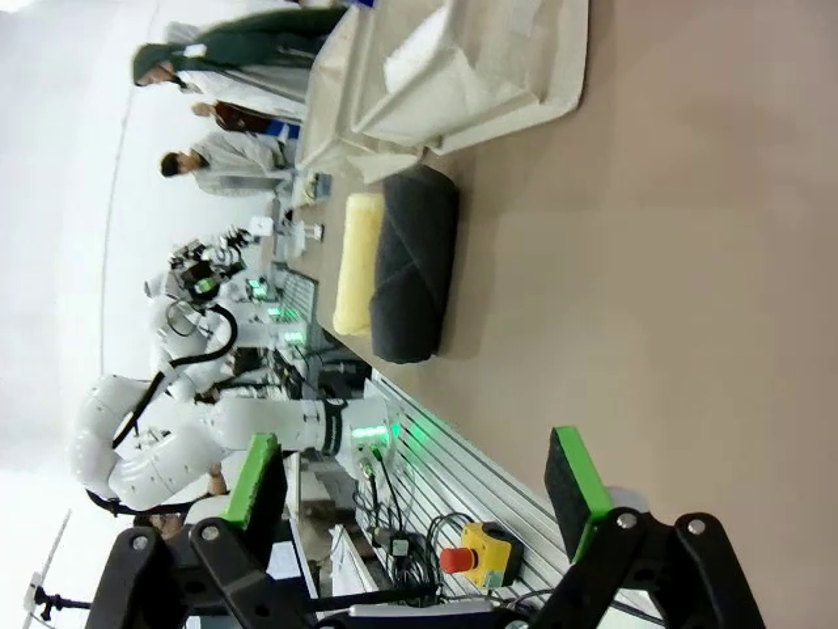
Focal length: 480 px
Along its longest axis, how long is the dark grey towel?
Answer: Approx. 8.5 inches.
Grasp planning: width of the dark grey towel?
Answer: Approx. 3.2 inches.
